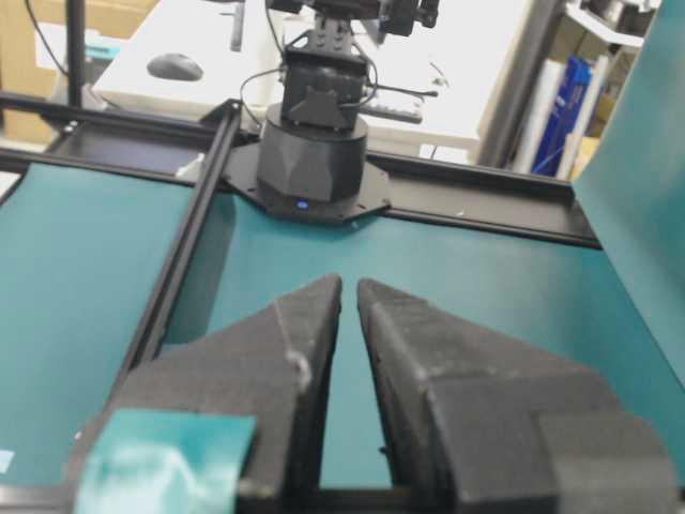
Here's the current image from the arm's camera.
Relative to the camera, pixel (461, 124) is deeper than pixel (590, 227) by 27.8 centimetres.
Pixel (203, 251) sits 71.2 centimetres from the camera.
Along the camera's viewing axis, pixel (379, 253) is 77.4 centimetres out.
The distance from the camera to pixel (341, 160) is 79.2 centimetres.
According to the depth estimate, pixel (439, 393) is 8.9 centimetres from the camera.
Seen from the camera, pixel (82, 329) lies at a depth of 57.9 centimetres.
